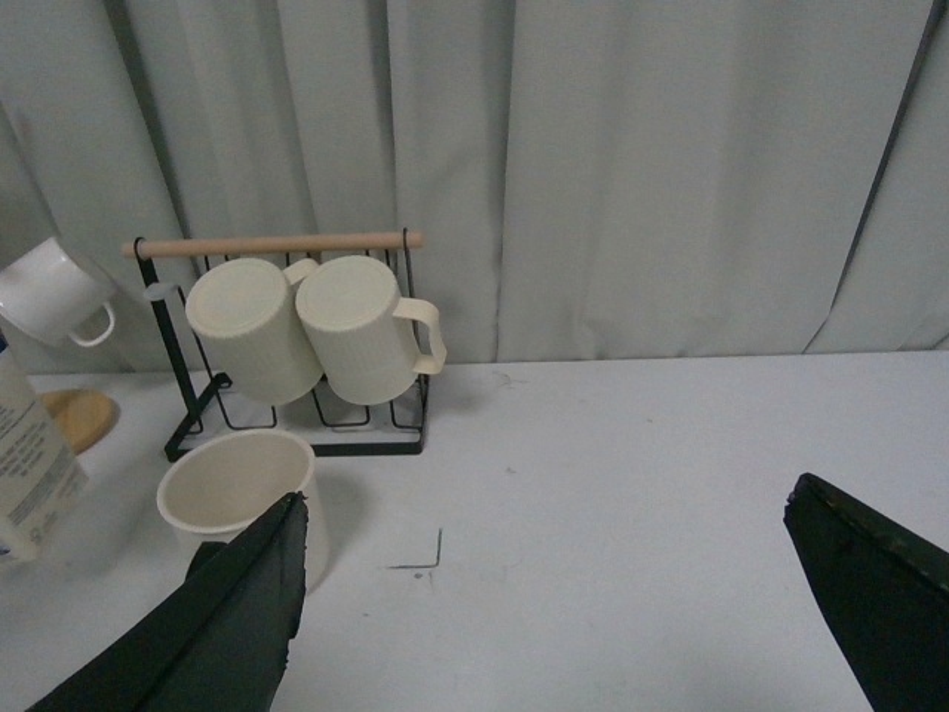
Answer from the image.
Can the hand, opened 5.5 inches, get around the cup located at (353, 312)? yes
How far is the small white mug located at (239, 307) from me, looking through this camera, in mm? The depth is 417 millimeters.
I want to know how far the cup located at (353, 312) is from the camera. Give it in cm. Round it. 41 centimeters from the camera.
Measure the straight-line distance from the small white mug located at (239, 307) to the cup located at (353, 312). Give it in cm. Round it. ~8 centimeters
